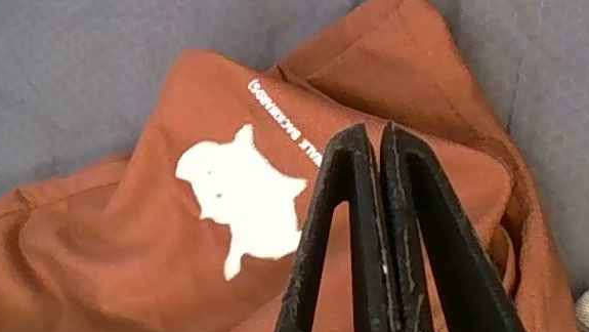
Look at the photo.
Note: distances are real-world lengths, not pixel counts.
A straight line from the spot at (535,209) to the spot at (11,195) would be 289 mm long.
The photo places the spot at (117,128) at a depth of 377 mm.
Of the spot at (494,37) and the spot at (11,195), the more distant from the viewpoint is the spot at (11,195).
